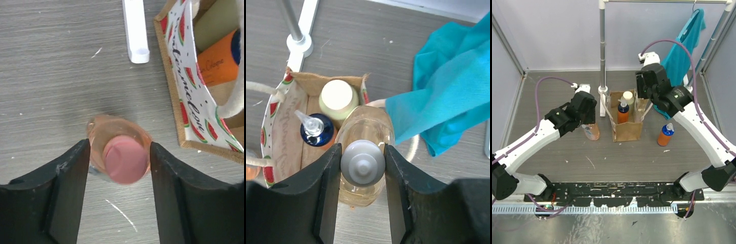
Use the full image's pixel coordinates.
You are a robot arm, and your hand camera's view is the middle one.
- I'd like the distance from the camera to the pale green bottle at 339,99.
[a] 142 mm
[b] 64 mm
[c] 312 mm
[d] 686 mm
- c
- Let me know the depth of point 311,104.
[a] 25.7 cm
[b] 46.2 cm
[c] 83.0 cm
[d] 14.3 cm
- b
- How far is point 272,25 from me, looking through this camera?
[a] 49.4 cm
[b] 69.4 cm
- a
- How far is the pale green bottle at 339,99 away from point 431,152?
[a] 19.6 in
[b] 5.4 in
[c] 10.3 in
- c
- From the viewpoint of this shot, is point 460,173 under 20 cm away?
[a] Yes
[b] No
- b
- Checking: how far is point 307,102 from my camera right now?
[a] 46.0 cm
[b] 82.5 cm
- a
